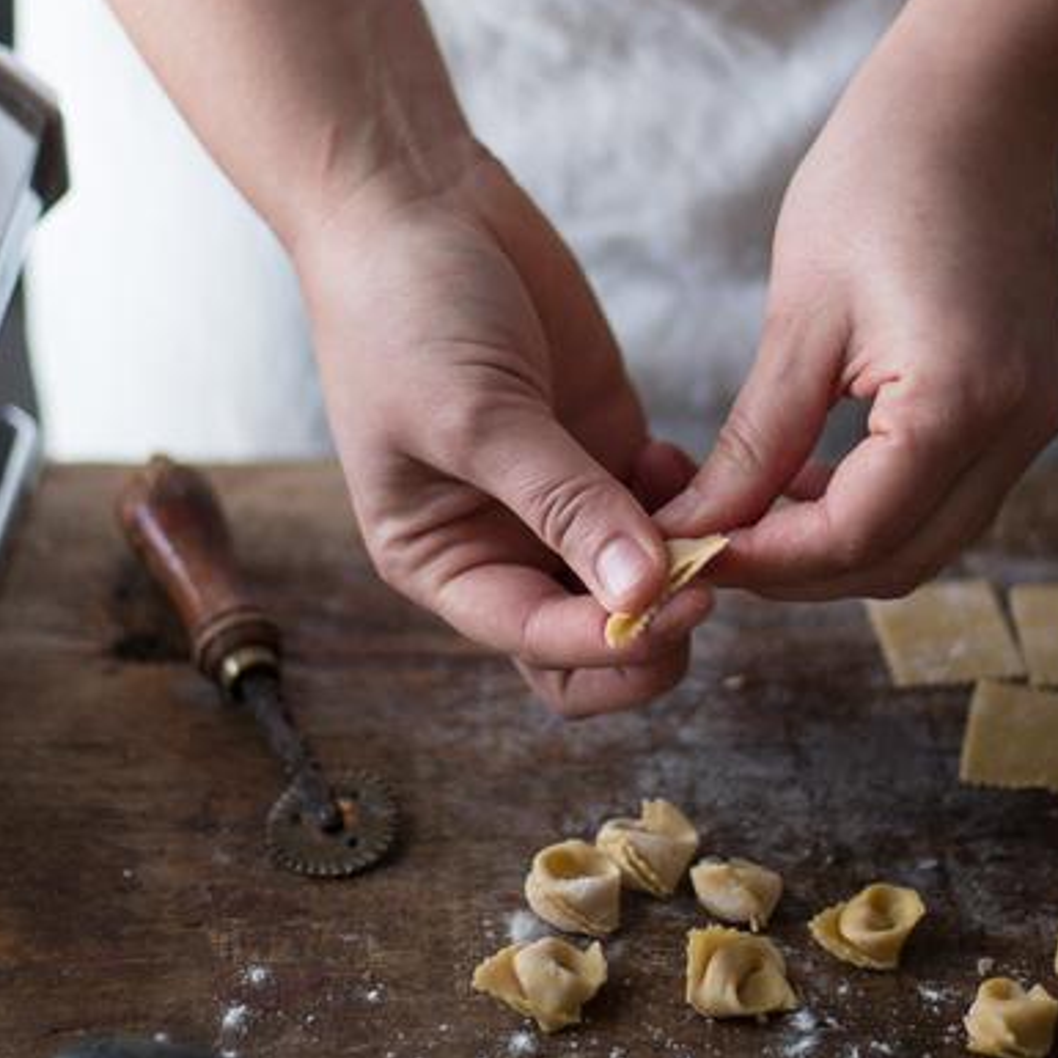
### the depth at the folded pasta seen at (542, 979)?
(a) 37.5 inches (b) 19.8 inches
a

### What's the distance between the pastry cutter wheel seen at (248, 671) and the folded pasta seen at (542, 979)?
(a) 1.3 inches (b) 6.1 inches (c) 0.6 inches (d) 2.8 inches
b

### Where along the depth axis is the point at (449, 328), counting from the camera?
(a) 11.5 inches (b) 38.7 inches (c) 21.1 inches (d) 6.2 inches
b

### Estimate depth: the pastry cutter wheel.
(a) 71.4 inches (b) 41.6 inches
b

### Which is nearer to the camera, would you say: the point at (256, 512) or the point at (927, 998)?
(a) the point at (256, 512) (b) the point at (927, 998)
b

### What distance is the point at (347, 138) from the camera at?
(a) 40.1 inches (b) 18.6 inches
a

